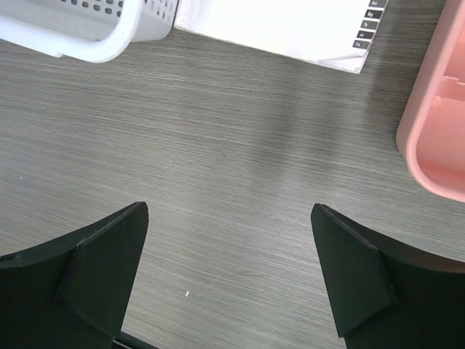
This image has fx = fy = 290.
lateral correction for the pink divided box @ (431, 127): Right.
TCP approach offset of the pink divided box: 0.093 m.
